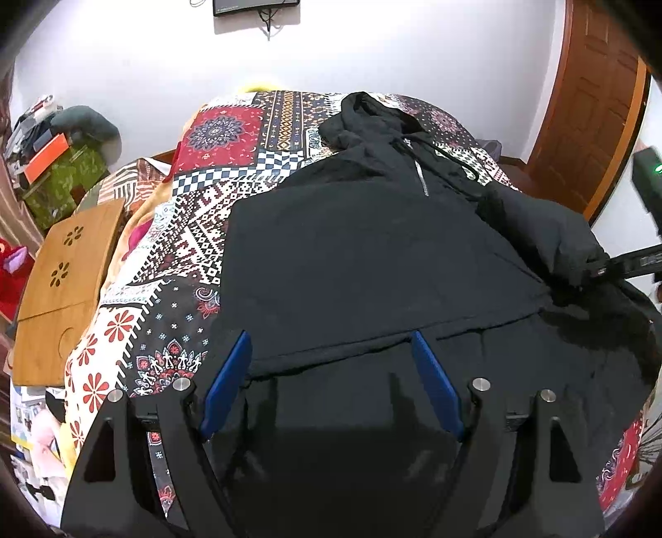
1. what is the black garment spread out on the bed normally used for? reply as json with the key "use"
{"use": "wearing on the upper body to keep warm"}
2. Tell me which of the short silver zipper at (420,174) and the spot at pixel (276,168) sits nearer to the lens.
the short silver zipper at (420,174)
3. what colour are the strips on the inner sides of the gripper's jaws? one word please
blue
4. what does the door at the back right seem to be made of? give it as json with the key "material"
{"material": "wood"}
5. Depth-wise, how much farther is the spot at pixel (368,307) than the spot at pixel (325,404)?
5.7 cm
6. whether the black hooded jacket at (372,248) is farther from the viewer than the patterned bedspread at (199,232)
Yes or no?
no
